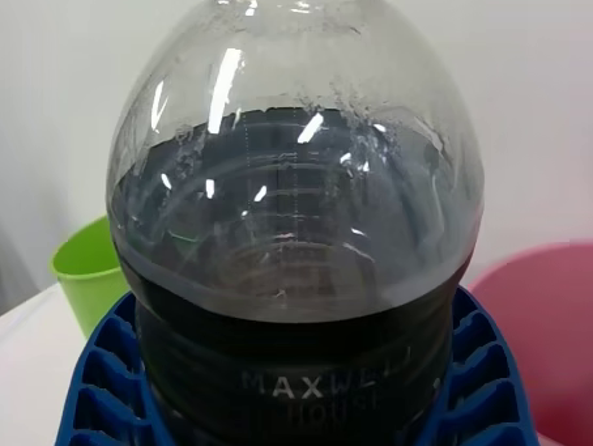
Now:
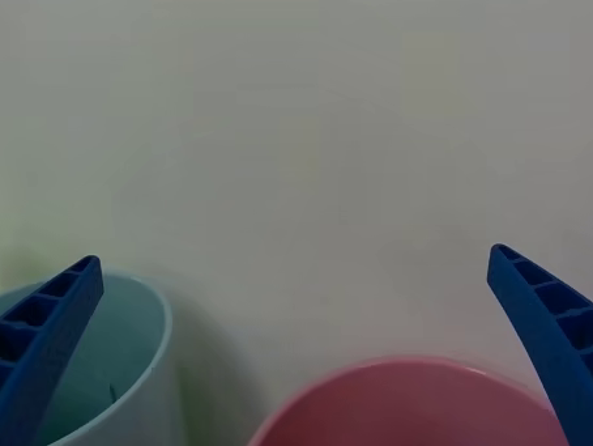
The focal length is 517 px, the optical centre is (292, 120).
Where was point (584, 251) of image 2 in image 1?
out of view
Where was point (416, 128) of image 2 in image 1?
[567, 39]
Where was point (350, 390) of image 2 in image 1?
[534, 264]
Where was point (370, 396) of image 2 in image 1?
[552, 270]
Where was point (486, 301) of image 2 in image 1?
out of view
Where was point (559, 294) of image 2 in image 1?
on the gripper
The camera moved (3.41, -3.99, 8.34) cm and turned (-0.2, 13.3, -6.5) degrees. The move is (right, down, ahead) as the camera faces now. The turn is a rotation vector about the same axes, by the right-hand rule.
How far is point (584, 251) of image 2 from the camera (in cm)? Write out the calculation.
Match in image 1: out of view, so can't triangulate
Estimated depth ≈ 23.4 cm
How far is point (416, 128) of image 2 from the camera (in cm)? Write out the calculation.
Match in image 1: (567, 39)
Lens distortion: small
With the camera's turn undone = (567, 39) rotated by (0.2, -13.3, 6.5) degrees = (435, 67)
Shift in y = 67 − 128 = -61 px
Pixels from centre = 67 − 120 = -53 px
Depth = (focal length × move down − pixels from centre × move ahead) / shift = (517 × (-3.99) − (-53) × 8.34) / (-61) = (-2062.83 − (-442.02)) / (-61) = -1620.81 / (-61) = 26.6 cm
